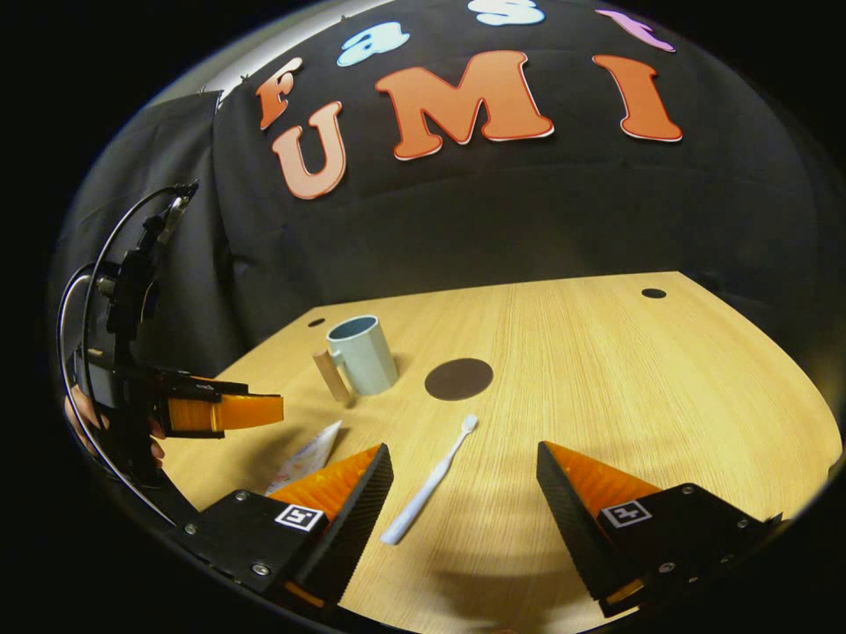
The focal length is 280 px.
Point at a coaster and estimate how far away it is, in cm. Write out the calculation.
Pixel: (457, 378)
Edge pixels: (425, 388), (492, 371)
Apparent size = sqrt((492 - 425)^2 + (388 - 371)^2) = 69 px
True size: about 8.7 cm
Distance from the camera = focal length * true size / apparent size = 280 * 8.7 / 69 = 35.3 cm
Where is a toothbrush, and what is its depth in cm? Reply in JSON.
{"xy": [431, 483], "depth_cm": 19.8}
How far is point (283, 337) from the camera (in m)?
0.66
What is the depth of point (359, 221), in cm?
63.0
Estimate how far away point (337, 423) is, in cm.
27.9
